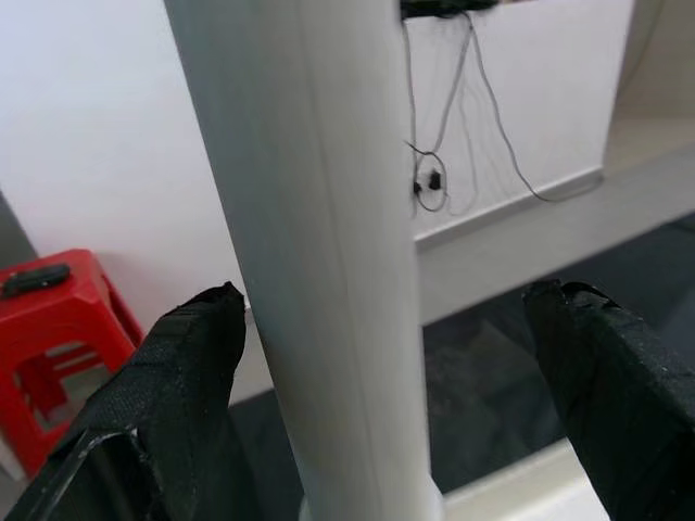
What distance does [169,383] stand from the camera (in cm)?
6.5

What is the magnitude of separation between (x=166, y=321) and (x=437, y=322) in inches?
9.59

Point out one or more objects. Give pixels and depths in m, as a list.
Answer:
- red stool [54,326]: 0.883 m

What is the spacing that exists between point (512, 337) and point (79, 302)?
35.09 inches

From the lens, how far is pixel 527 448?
0.698 feet

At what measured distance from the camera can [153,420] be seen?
0.061 metres

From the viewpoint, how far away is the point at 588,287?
9.2cm

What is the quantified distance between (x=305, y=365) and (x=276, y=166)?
0.043 m

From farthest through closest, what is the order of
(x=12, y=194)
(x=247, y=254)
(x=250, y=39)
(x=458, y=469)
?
(x=12, y=194), (x=458, y=469), (x=247, y=254), (x=250, y=39)

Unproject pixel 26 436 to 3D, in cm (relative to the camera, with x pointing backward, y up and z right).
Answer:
(-91.0, -37.9, -67.5)

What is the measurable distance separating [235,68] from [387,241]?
0.039m

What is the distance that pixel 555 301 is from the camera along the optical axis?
8.9 cm

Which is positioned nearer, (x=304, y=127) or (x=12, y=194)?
(x=304, y=127)

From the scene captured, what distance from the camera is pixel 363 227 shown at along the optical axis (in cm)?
7.9

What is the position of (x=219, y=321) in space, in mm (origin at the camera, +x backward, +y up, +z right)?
(-84, -13, -25)

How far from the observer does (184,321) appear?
7.9 cm

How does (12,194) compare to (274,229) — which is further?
(12,194)

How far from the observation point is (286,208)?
79 millimetres
